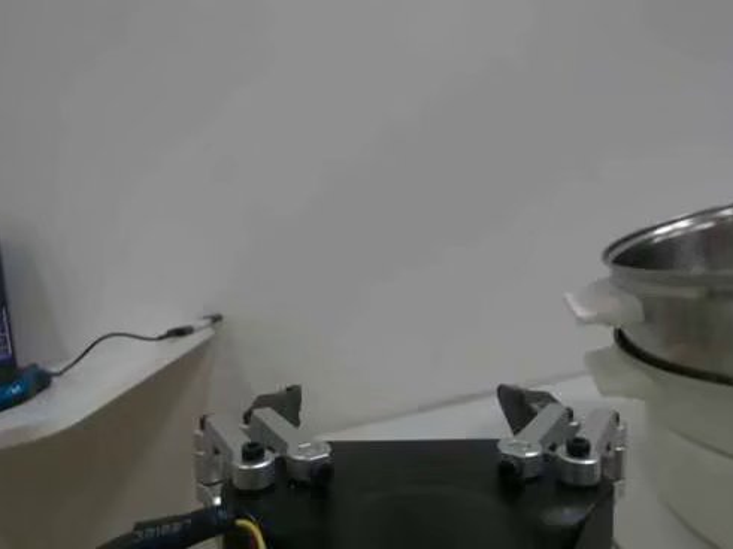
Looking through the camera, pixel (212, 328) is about 30.0 in away.
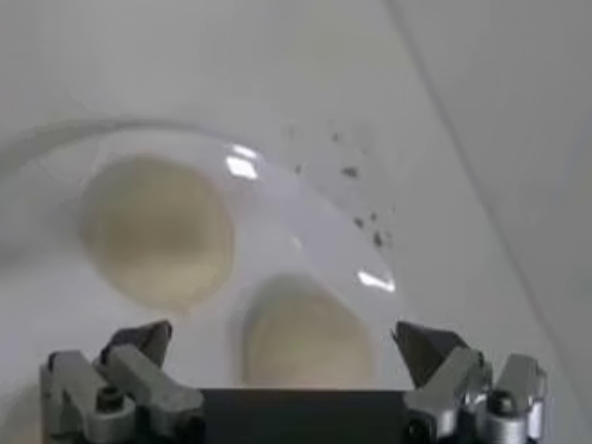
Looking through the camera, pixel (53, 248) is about 11.4 in away.
